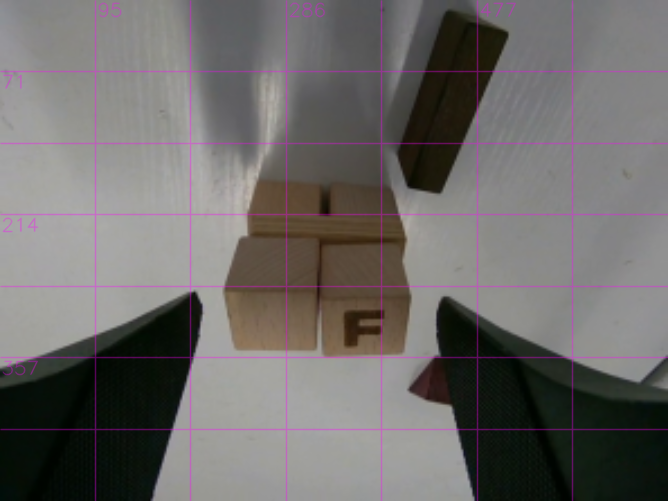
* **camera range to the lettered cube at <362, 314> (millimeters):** 137
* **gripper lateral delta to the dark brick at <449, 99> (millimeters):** right by 45
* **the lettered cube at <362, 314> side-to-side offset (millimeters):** right by 16
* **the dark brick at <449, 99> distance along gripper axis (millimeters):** 48
